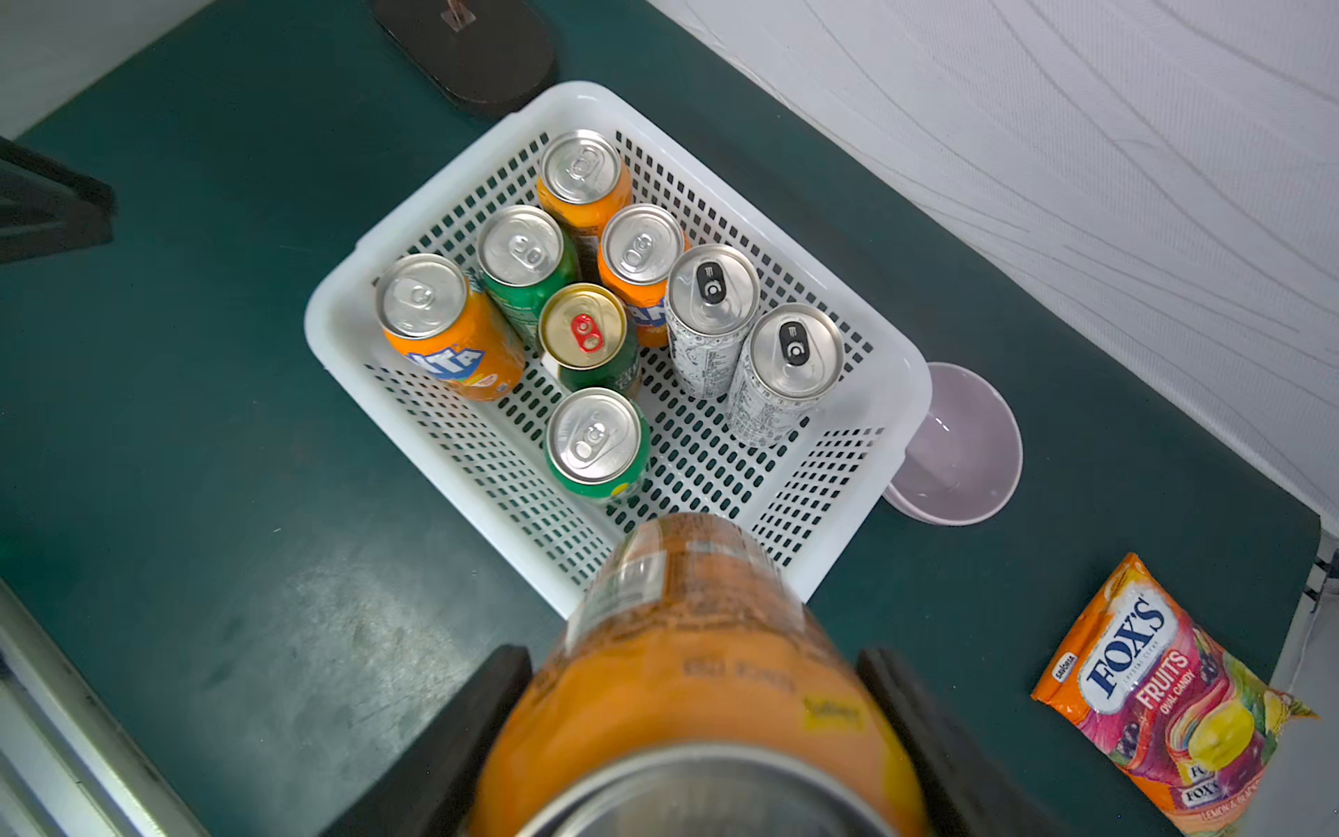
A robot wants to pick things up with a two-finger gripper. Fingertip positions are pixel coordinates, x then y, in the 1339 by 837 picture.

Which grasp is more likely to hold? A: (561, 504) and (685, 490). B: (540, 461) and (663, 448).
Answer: B

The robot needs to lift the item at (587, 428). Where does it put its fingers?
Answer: [[542, 487], [658, 416]]

